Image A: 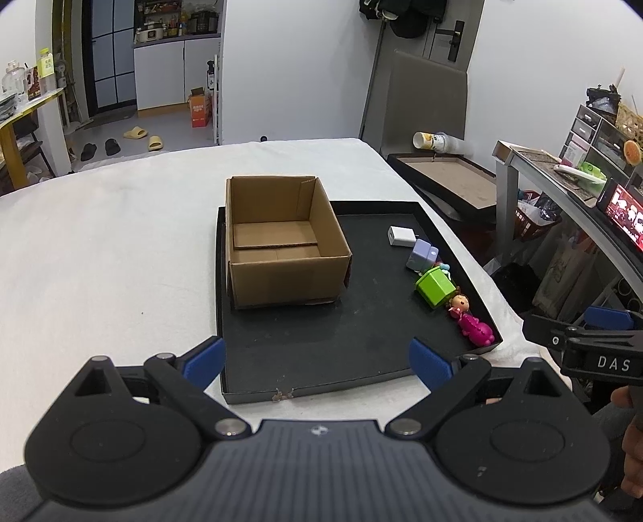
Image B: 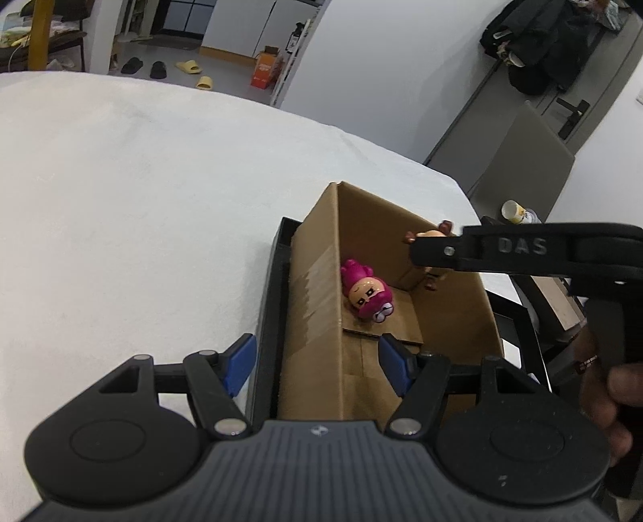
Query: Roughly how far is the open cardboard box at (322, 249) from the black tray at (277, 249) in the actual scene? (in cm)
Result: Roughly 11.1 cm in a straight line.
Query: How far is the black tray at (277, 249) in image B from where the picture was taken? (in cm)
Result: That's 30.2 cm.
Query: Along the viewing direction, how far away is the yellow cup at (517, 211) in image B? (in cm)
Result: 74.2 cm.
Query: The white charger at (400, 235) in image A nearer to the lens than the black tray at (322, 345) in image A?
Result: no
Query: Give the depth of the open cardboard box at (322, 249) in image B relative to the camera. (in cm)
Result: Close to 20.0 cm.
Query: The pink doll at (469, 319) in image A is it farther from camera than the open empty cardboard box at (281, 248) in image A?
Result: no
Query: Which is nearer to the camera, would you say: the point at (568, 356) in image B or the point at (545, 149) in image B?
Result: The point at (568, 356) in image B is closest.
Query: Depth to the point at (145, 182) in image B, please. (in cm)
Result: 29.5 cm.
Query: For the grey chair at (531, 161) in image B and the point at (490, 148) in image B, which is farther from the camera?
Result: The point at (490, 148) in image B is farther.
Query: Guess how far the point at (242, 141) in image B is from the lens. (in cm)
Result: I'd estimate 42.9 cm.
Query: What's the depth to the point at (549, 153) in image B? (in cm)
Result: It's about 72.0 cm away.
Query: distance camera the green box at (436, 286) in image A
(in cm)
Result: Approximately 44.4 cm.
